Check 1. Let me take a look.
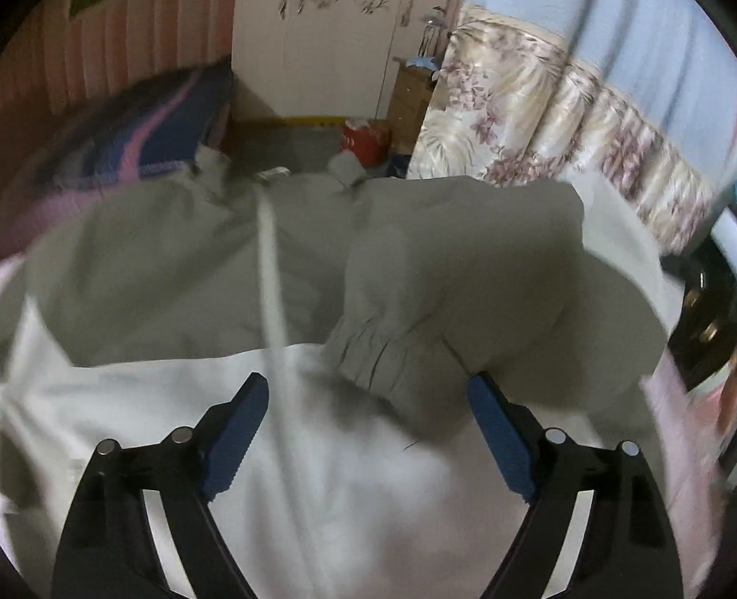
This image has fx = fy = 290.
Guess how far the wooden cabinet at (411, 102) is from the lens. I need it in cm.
136.5

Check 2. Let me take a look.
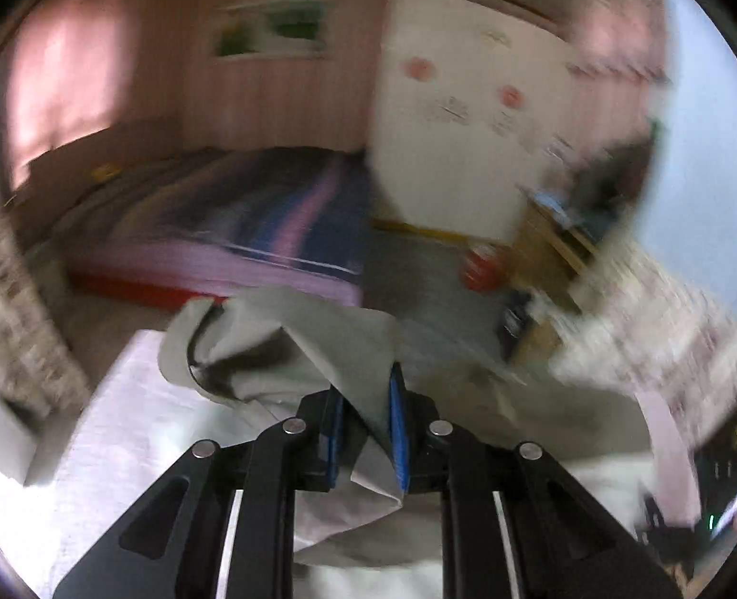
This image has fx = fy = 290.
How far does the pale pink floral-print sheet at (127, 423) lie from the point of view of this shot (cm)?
23.7

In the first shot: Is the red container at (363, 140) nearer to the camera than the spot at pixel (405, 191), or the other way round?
spot at pixel (405, 191)

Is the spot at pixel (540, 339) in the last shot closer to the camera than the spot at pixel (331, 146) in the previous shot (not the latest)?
Yep

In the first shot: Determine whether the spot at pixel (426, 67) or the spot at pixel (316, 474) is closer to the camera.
spot at pixel (316, 474)

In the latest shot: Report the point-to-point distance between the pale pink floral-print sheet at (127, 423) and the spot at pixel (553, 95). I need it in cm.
291.1

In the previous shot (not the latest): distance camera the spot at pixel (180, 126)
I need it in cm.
77.5

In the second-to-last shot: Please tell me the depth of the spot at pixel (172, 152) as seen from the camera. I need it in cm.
72.9

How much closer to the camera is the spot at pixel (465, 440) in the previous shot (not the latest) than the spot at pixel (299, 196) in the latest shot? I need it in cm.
124.2

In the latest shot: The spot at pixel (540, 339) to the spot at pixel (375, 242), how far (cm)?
141.5

